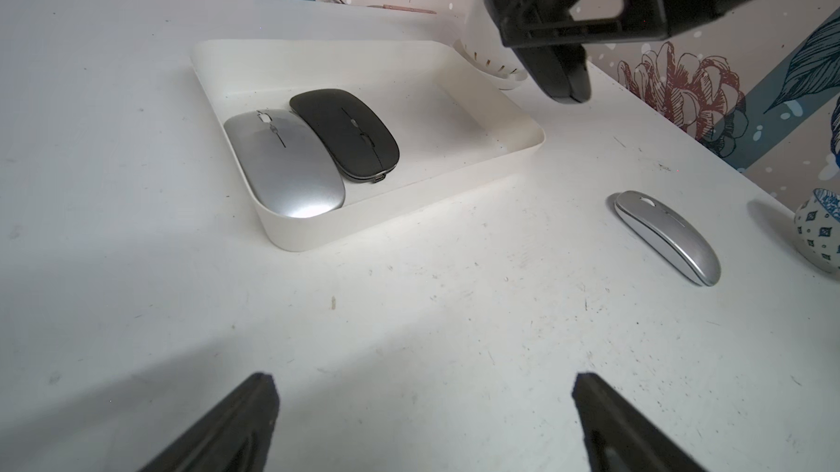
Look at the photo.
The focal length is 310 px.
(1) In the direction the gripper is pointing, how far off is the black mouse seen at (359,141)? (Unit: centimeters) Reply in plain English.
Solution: About 18.5 cm.
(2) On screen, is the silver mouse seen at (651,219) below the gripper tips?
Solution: No.
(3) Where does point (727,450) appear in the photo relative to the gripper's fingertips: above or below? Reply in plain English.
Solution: Point (727,450) appears below the gripper's fingertips in the photo.
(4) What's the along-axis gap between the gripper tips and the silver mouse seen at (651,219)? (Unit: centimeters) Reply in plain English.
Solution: 21.5 cm.
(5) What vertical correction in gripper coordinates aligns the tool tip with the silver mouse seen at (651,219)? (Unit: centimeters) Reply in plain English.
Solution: The up/down offset of the silver mouse seen at (651,219) from the tool axis, in gripper coordinates, is 6.4 cm down.
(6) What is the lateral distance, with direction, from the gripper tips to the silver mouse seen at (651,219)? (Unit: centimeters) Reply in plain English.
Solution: Roughly 22.7 cm right for the silver mouse seen at (651,219).
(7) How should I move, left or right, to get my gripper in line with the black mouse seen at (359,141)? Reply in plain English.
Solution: Hmm, left.
